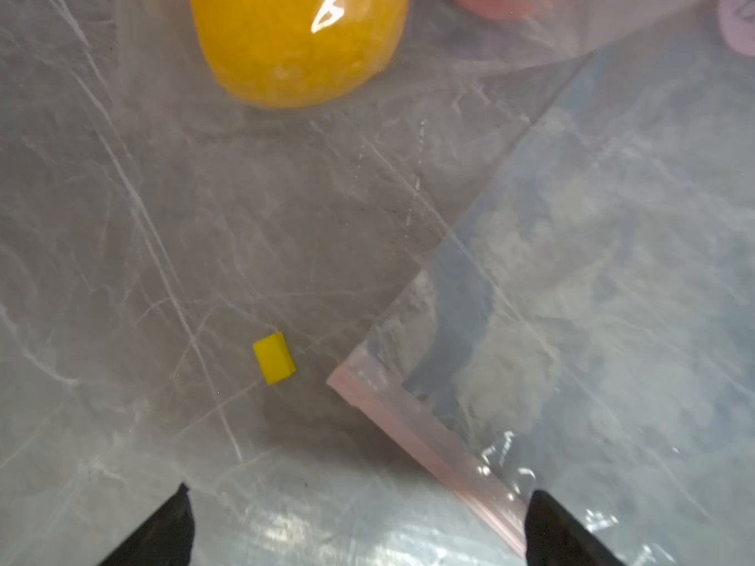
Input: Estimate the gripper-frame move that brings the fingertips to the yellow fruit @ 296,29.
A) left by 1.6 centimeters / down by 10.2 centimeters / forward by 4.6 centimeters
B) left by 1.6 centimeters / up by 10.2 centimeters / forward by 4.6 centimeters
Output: B
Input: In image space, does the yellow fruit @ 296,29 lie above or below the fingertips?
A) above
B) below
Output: A
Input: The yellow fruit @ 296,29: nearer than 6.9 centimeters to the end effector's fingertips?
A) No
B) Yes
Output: A
